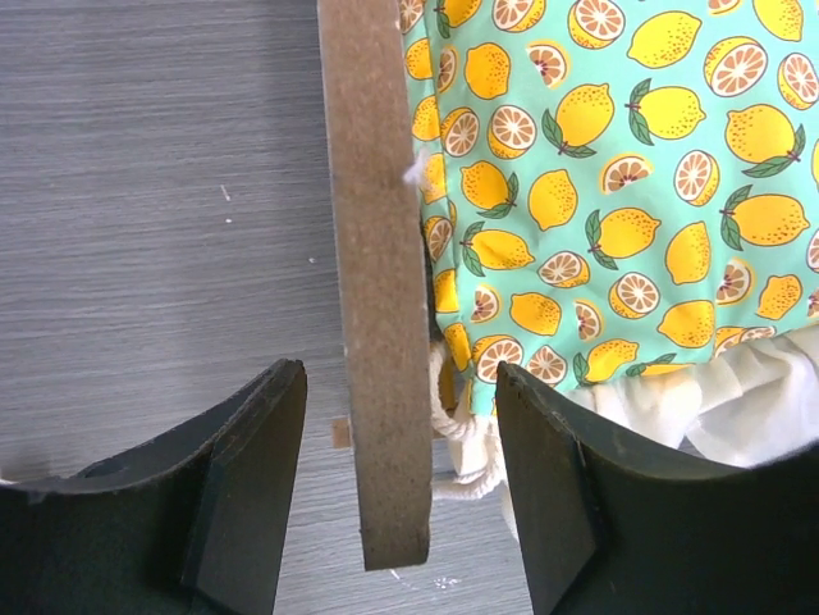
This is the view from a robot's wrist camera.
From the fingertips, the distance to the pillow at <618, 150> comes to 12.6 cm.
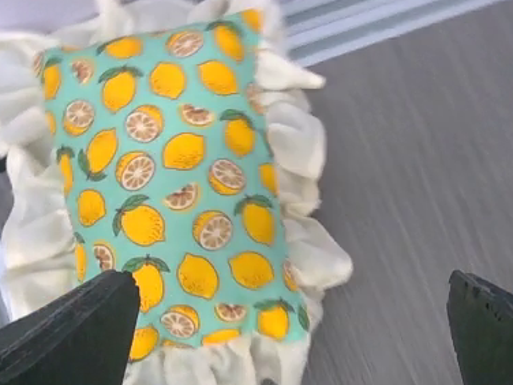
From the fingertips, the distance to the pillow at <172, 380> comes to 16.7 cm.
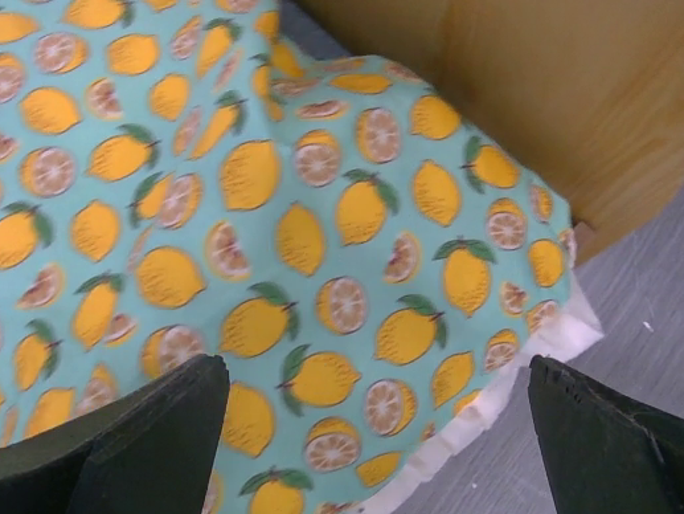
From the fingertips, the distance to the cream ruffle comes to 12.1 cm.
